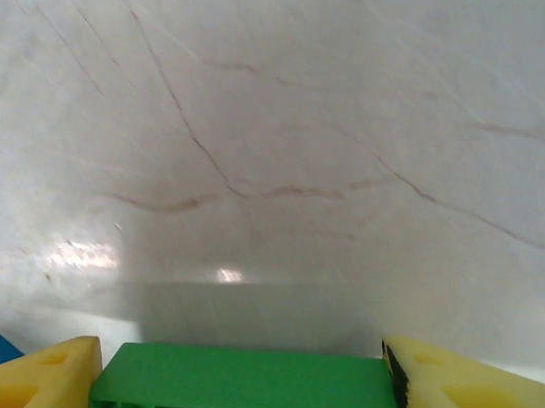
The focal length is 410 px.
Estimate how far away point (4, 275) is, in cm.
10.7
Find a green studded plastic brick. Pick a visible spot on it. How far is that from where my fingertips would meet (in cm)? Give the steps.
Where the fingertips would meet: pixel (239, 360), depth ≈ 9.3 cm
Green studded plastic brick: pixel (162, 398), depth ≈ 7.8 cm
Forward = object depth - fingertip depth = 7.8 - 9.3 = -1.5 cm
Right of the fingertips ≈ -1.5 cm
Down from the fingertips ≈ 0.2 cm
Distance = √(forward² + right² + down²) = √((-1.5)² + (-1.5)² + 0.2²) = 2.1 cm
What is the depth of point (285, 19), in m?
0.079
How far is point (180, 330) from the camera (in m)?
0.106
